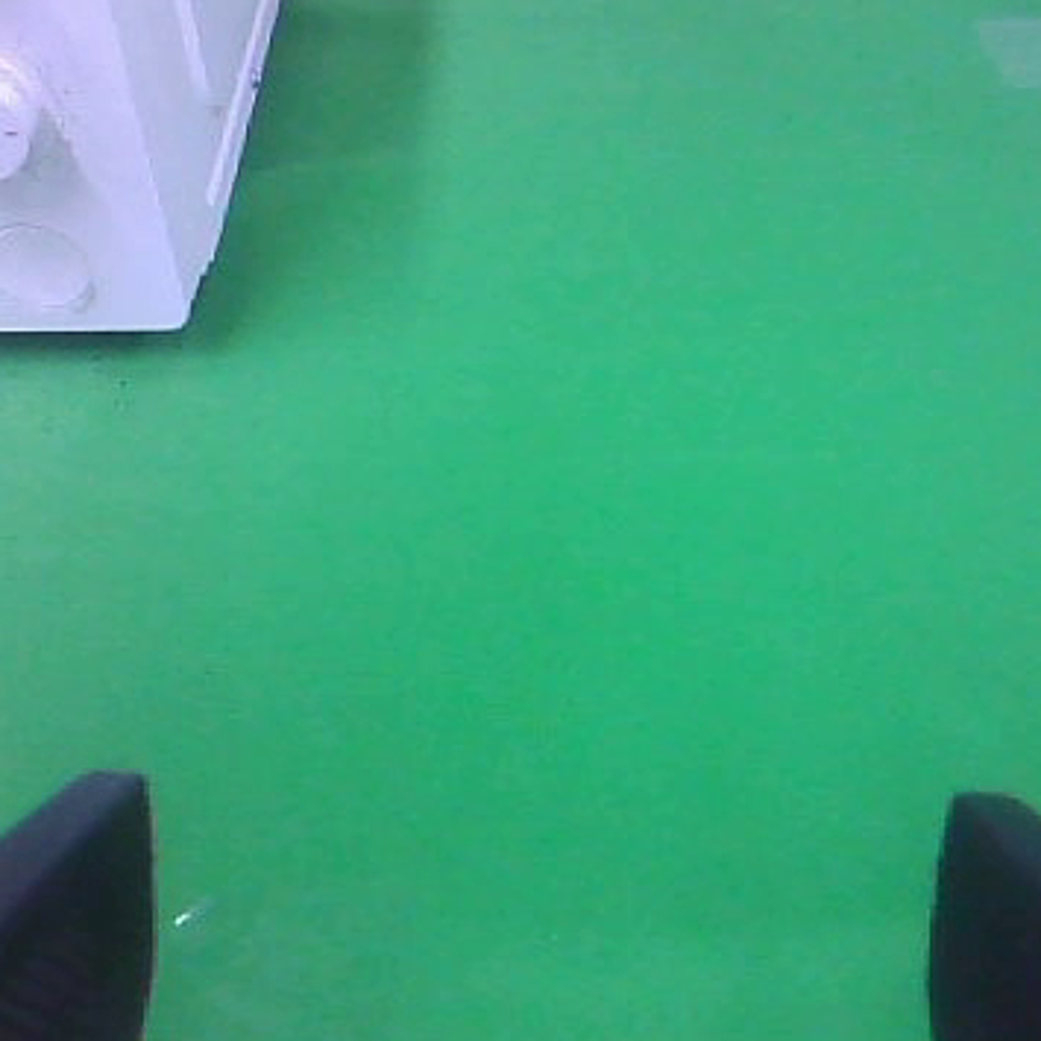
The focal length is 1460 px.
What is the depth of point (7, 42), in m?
0.435
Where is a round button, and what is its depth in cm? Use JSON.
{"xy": [39, 265], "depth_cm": 49.3}
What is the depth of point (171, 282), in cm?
50.2
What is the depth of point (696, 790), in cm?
41.6
